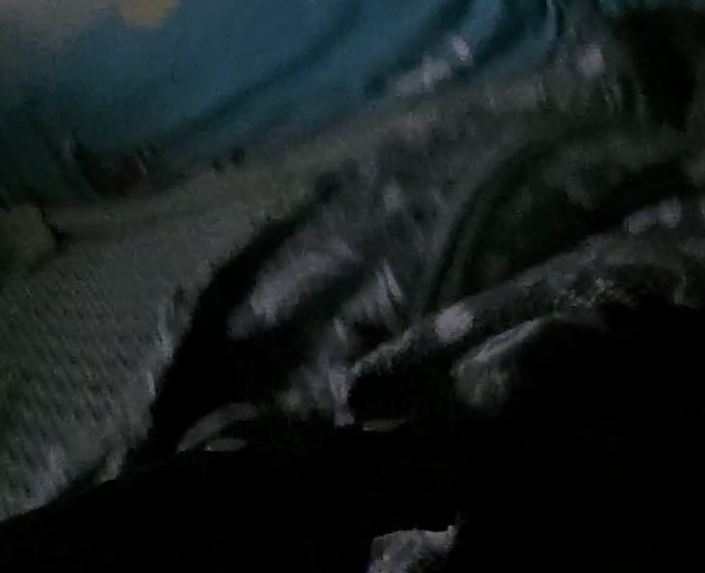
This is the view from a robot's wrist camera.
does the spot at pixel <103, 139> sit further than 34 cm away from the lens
Yes.
